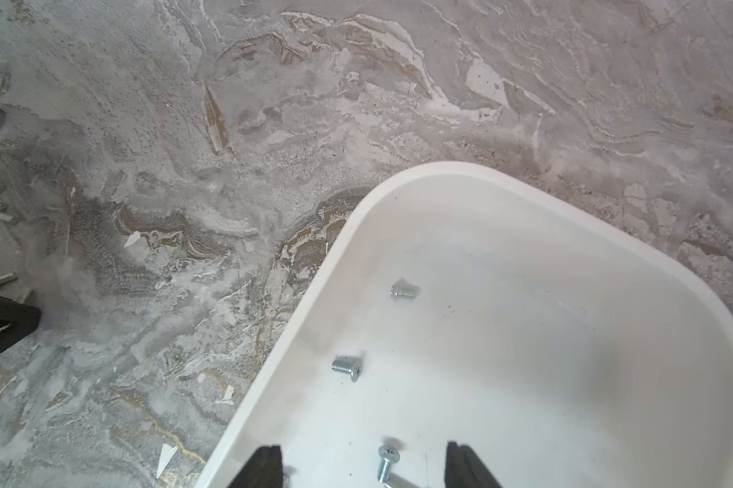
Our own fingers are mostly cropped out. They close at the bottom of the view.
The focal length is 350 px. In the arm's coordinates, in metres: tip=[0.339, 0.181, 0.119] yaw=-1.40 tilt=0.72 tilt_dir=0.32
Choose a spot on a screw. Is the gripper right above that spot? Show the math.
Screw: pixel (388, 454)
Going straight down, the gripper lands at: (392, 408)
Error right in the picture ≈ -0.002 m
Error up in the picture ≈ -0.022 m
Picture right, in the arm's axes = (cos(yaw), sin(yaw)) = (cos(-1.40), sin(-1.40)) = (0.170, -0.985)
Picture up, in the arm's axes = (-sin(yaw), cos(yaw)) = (0.985, 0.170)
Move = error right * picture right + error up * picture up = -0.002 * (0.170, -0.985) + (-0.022) * (0.985, 0.170) = (-0.022, -0.002) m
New position = tip + move = (0.339, 0.181) + (-0.022, -0.002) = (0.317, 0.179) m
Distance to move = sqrt((-0.022)^2 + (-0.002)^2) = 0.022 m
Lined up (within 0.02 m)? 0.022 >= 0.02, so no
